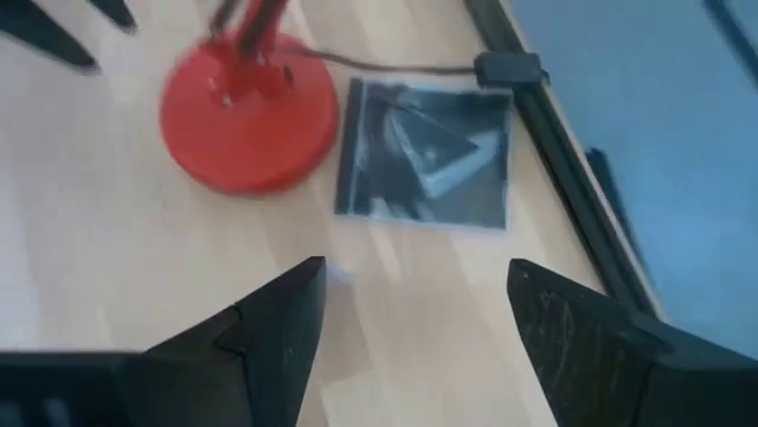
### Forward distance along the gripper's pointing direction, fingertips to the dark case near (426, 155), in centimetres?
about 22.8 centimetres

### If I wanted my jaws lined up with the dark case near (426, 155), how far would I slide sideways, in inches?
1.2 inches to the right

